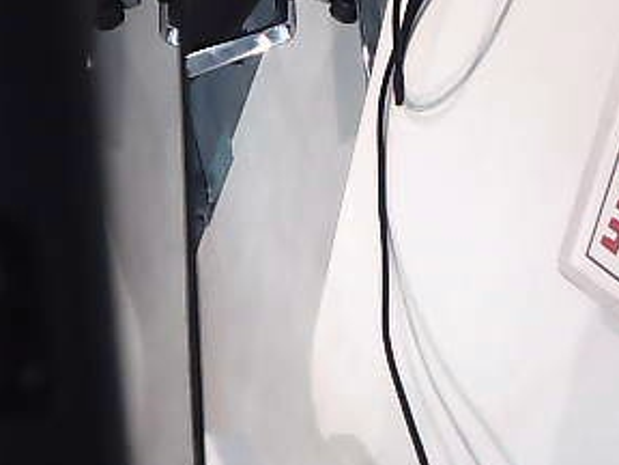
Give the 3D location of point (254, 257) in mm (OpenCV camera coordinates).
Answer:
(-127, 57, 2265)

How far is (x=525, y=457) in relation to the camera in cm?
37.4

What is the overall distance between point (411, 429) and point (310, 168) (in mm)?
1534

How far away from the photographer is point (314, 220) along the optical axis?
1930 mm

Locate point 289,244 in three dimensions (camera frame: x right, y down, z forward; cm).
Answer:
(-4.3, 2.5, 205.3)

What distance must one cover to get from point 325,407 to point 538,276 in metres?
0.210

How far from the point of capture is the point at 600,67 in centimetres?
34.4

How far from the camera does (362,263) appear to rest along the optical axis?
508 mm

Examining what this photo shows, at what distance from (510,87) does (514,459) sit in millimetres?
144

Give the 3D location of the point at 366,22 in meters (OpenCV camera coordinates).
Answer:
(0.101, -0.374, 1.739)

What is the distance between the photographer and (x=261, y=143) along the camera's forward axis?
226.4 cm

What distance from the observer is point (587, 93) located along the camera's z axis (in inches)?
13.73

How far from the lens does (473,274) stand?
1.346ft

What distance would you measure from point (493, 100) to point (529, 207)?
53mm

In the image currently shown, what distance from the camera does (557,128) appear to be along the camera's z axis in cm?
36.3

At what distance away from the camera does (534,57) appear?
0.379m
